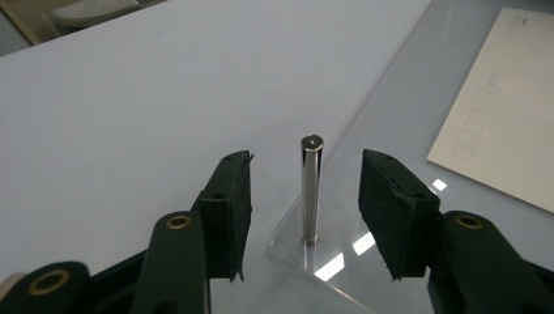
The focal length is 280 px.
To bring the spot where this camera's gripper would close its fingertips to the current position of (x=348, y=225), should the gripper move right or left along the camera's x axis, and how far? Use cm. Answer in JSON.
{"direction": "right", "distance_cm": 2.4}

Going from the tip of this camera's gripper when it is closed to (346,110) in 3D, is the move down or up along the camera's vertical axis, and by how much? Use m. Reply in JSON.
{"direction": "up", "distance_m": 0.037}

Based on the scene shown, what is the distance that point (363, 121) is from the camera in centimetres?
17.4

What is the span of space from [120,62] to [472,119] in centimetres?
26.3

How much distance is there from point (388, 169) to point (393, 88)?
0.404 ft

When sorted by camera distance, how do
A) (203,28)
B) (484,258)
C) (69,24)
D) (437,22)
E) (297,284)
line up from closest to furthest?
1. (484,258)
2. (297,284)
3. (437,22)
4. (203,28)
5. (69,24)

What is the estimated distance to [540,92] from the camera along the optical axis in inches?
6.91

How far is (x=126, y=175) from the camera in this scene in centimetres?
16.4

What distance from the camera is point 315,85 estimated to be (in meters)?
0.198

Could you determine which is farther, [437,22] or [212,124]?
[437,22]

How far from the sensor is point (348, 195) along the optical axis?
5.66 inches

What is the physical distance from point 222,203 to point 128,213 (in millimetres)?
101

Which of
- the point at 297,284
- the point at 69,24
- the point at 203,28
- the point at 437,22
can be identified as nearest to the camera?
the point at 297,284

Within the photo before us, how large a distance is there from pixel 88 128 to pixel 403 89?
0.213m

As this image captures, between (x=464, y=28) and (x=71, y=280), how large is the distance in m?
0.287

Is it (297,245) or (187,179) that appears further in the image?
(187,179)

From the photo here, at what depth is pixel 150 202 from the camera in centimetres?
15.1

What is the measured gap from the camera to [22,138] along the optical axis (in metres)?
0.190

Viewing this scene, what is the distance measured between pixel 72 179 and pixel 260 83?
0.133m

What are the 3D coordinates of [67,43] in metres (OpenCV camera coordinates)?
(-0.196, -0.106, 0.263)

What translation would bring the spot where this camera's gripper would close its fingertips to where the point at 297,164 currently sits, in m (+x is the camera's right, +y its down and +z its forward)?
(0.002, -0.004, 0.045)

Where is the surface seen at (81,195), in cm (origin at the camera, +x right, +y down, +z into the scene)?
(-11.0, 2.1, 15.8)

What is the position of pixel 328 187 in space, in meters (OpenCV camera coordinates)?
(0.027, 0.016, 0.148)

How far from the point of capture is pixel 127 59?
23.8 centimetres

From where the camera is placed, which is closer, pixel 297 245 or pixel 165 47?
pixel 297 245

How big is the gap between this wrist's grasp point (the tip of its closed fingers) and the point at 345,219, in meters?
0.039

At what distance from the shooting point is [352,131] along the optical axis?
16.9 cm
